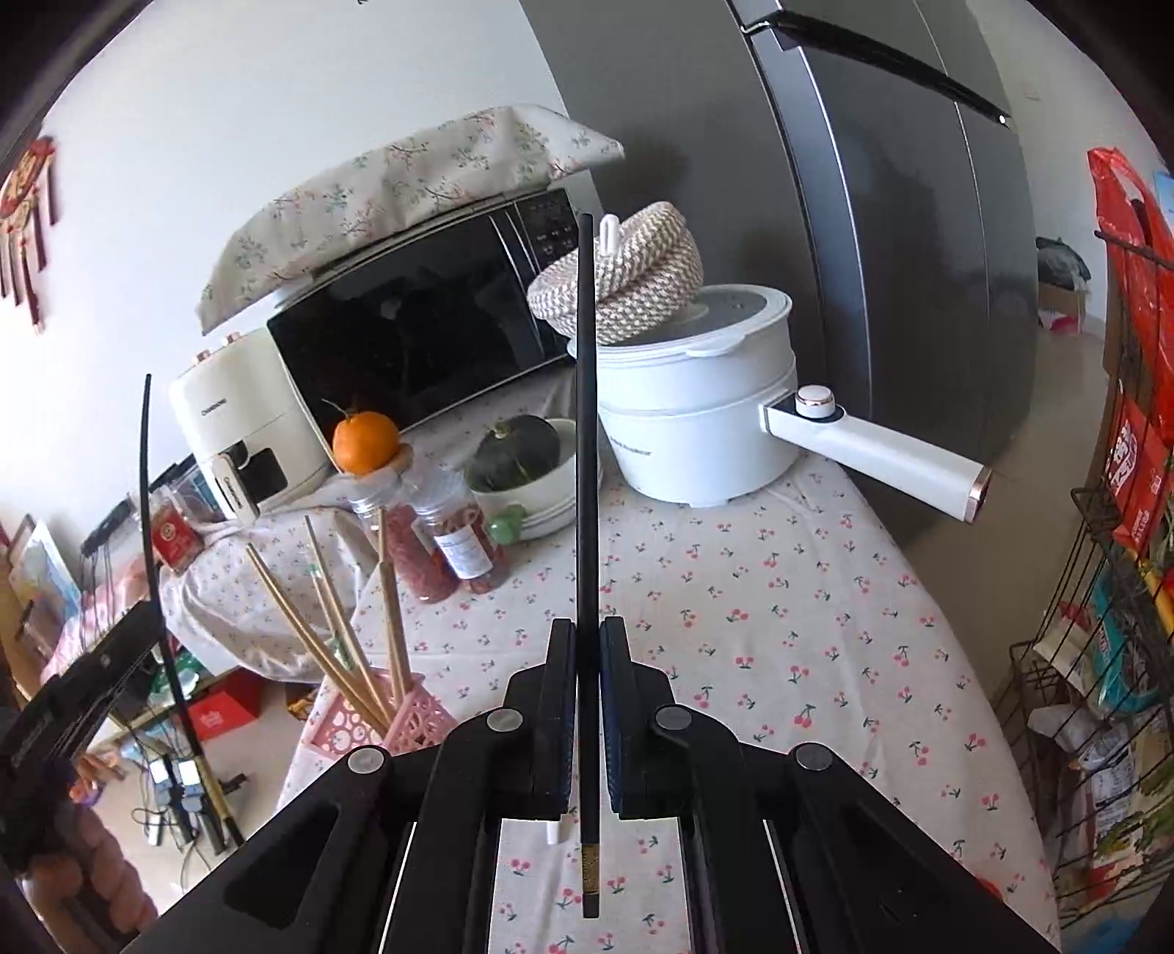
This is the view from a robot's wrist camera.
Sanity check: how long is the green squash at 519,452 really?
close to 11.1 cm
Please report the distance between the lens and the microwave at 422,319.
Its depth is about 53.3 cm.
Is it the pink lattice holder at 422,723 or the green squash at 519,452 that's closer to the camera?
The pink lattice holder is nearer.
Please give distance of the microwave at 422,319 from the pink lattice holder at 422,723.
49.7 cm or so.
